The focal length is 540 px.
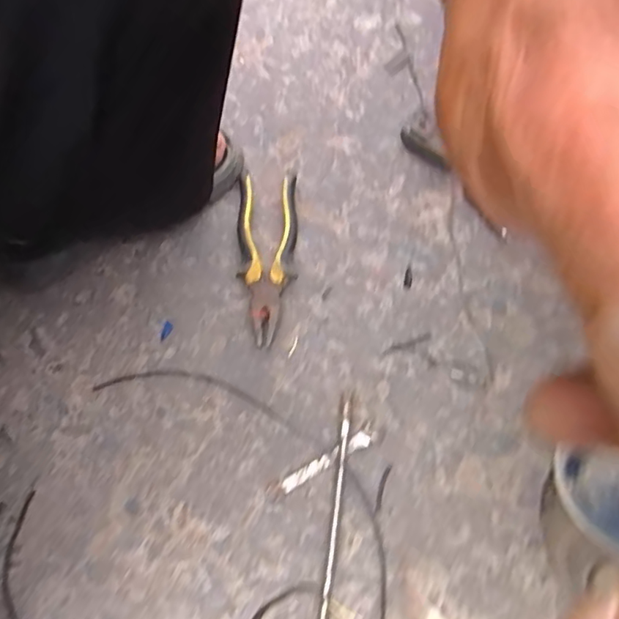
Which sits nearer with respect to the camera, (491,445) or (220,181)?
(491,445)

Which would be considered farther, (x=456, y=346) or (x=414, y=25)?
(x=414, y=25)

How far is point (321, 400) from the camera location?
52.4 centimetres

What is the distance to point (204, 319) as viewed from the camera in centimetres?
54.1

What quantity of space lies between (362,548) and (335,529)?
26 millimetres

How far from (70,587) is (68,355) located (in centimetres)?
19.8

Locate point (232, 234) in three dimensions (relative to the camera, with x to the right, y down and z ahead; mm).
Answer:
(-82, -81, 565)

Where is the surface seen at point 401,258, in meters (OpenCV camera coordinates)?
(0.095, -0.055, 0.568)

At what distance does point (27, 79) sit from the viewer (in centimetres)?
24.2

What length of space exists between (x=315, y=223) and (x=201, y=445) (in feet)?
0.825

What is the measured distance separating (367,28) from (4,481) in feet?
2.141

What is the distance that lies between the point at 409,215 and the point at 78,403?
0.387 m

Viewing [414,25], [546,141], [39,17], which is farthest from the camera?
[414,25]

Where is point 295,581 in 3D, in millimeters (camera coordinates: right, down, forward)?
(-13, 224, 477)

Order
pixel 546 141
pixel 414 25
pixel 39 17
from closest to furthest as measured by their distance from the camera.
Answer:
pixel 546 141 < pixel 39 17 < pixel 414 25

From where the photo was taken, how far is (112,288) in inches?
21.33

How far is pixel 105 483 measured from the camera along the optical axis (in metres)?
0.490

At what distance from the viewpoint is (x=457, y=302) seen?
0.558m

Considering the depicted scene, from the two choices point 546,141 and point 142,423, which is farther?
point 142,423

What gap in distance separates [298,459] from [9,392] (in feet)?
0.931

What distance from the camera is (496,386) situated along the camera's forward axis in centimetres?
53.6

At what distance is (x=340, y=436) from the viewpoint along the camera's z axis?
504 mm

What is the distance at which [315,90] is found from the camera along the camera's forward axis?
63.2 centimetres
